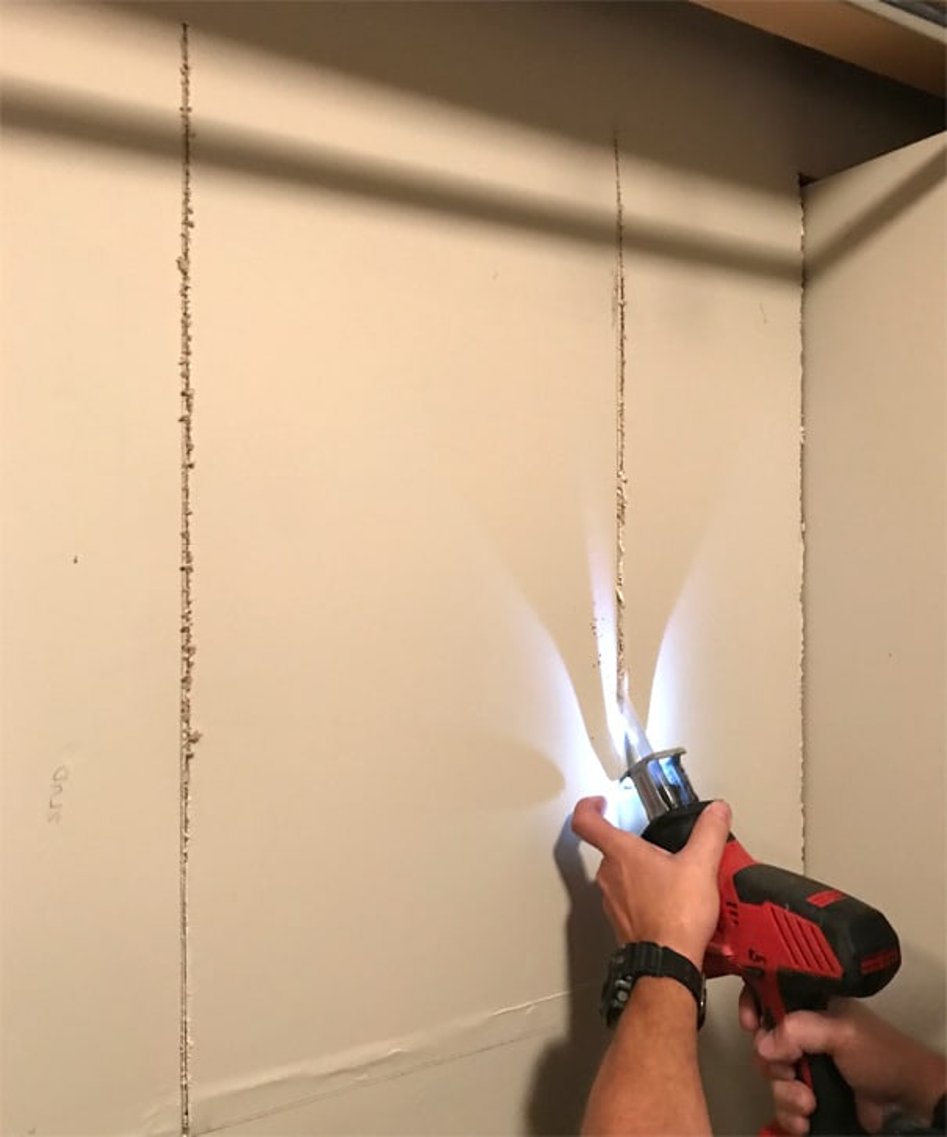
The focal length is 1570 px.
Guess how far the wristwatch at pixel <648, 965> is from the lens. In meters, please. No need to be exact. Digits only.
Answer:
1.14
